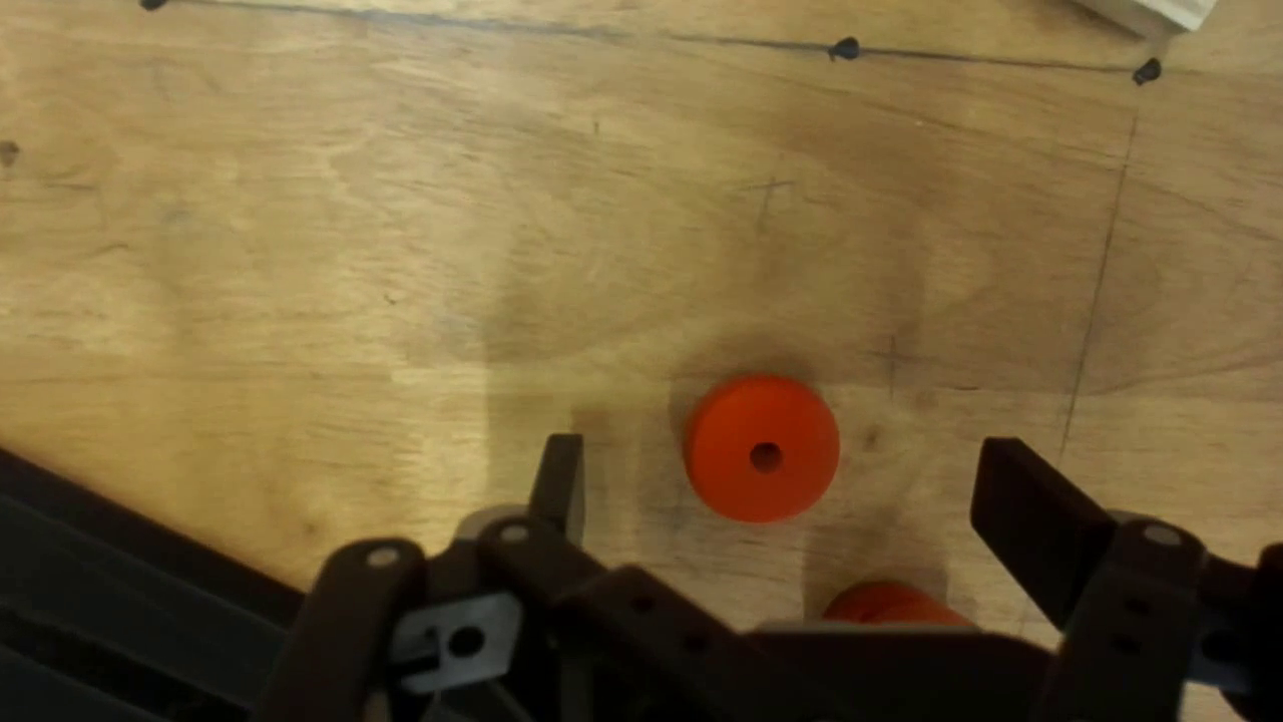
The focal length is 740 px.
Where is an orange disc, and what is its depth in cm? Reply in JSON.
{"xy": [764, 444], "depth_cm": 17.3}
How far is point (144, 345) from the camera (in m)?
0.168
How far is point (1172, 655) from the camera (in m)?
0.084
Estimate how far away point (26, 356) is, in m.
0.167
